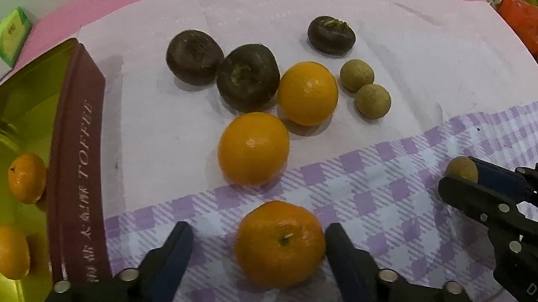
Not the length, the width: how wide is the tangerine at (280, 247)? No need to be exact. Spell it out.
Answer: four centimetres
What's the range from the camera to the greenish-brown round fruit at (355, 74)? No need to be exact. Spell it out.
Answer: fifteen centimetres
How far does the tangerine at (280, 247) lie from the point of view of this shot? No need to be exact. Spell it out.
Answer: nine centimetres
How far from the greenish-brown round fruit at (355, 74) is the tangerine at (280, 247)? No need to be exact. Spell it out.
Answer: twelve centimetres
